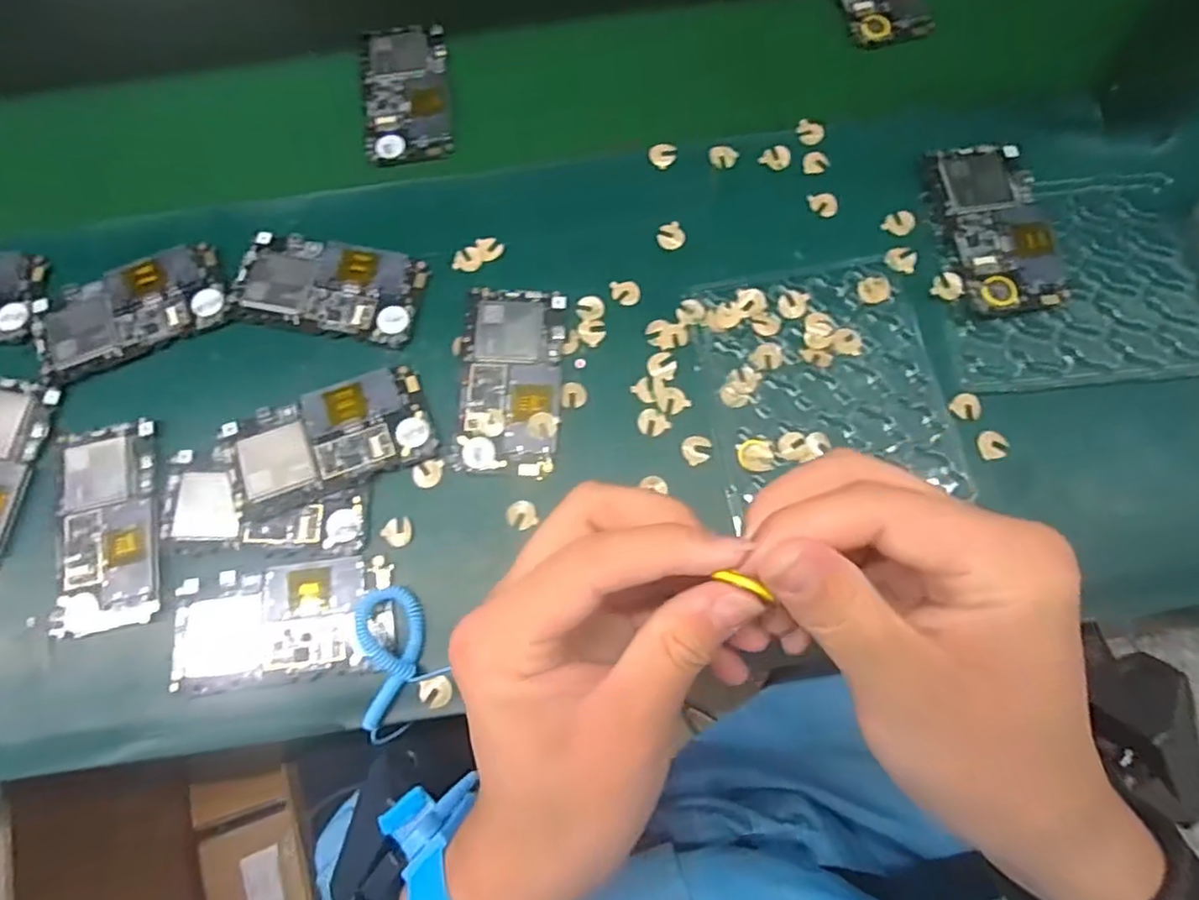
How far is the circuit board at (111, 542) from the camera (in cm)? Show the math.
Endpoints: (105, 427), (105, 632)
True size ≈ 12.4 cm
Size in the image = 632 - 427 = 205 px
Focal length ≈ 650 px
Depth = focal length * true size / size in the image = 650 * 12.4 / 205 = 39.3 cm
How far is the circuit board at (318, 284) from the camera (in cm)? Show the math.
Endpoints: (238, 271), (419, 304)
True size ≈ 12.4 cm
Size in the image = sqrt((419 - 238)^2 + (304 - 271)^2) = 184 px
Depth = focal length * true size / size in the image = 650 * 12.4 / 184 = 43.8 cm
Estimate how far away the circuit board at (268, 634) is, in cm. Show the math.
Endpoints: (174, 610), (391, 583)
True size ≈ 12.8 cm
Size in the image = sqrt((391 - 174)^2 + (610 - 583)^2) = 219 px
Depth = focal length * true size / size in the image = 650 * 12.8 / 219 = 38.0 cm
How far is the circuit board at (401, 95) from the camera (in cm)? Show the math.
Endpoints: (403, 27), (411, 162)
True size ≈ 10.4 cm
Size in the image = sqrt((411 - 403)^2 + (162 - 27)^2) = 135 px
Depth = focal length * true size / size in the image = 650 * 10.4 / 135 = 50.1 cm
